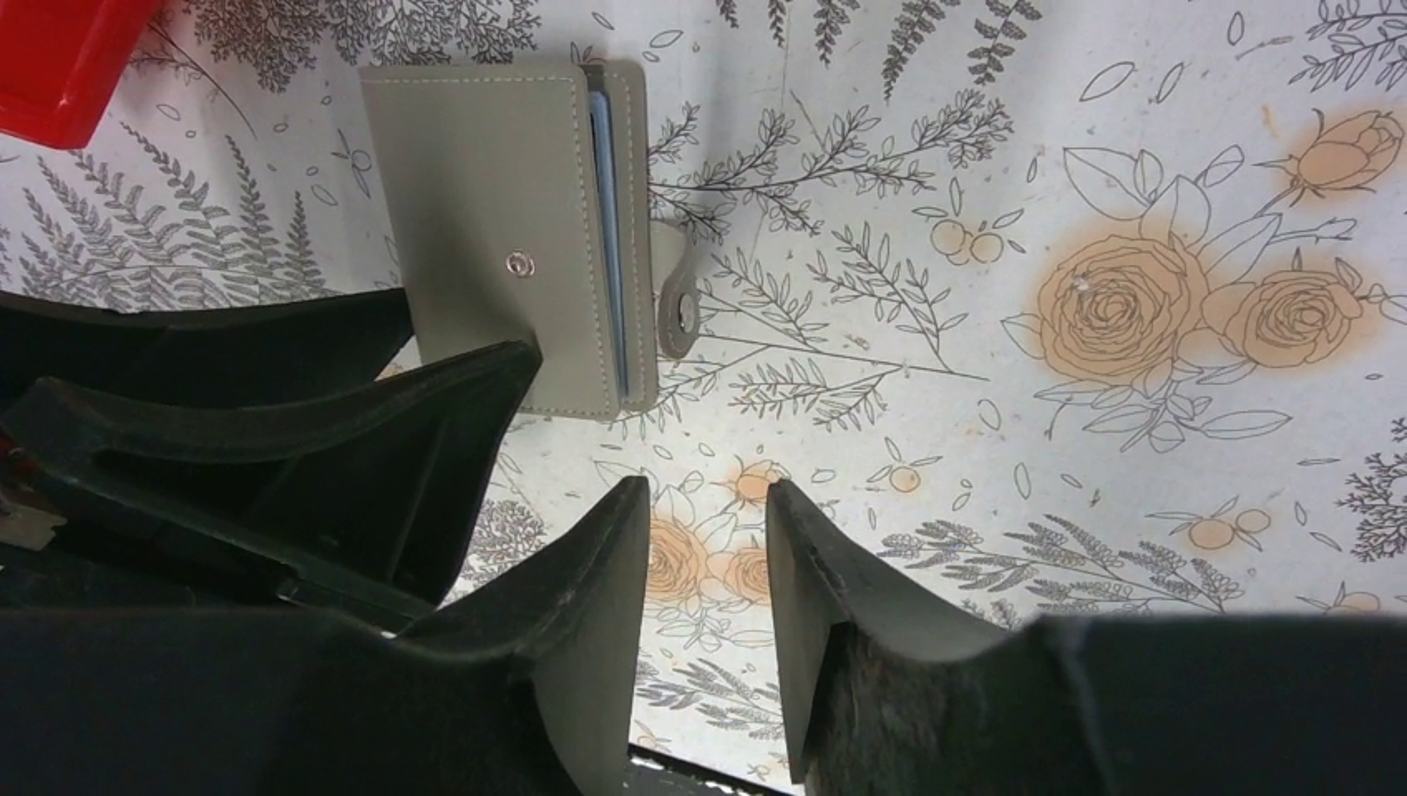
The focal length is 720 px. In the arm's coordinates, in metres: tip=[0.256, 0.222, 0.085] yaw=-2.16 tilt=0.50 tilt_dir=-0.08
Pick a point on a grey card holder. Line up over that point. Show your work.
Grey card holder: at (515, 194)
Spot straight below the gripper: (777, 356)
Offset right in the picture: about -0.073 m
Offset up in the picture: about 0.048 m
Picture right, in the arm's axes = (cos(yaw), sin(yaw)) = (cos(-2.16), sin(-2.16)) = (-0.556, -0.831)
Picture up, in the arm's axes = (-sin(yaw), cos(yaw)) = (0.831, -0.556)
Move = offset right * picture right + offset up * picture up = -0.073 * (-0.556, -0.831) + 0.048 * (0.831, -0.556) = (0.080, 0.034) m
New position = tip + move = (0.256, 0.222) + (0.080, 0.034) = (0.336, 0.256) m
Length of the move = sqrt(0.080^2 + 0.034^2) = 0.087 m
Lined up before the move (within 0.02 m)? 0.087 >= 0.02, so no
